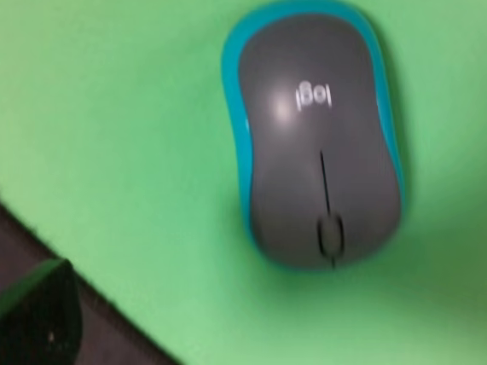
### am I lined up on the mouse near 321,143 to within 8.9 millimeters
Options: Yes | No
No

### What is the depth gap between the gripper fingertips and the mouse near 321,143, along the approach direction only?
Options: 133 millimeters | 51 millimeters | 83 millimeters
51 millimeters

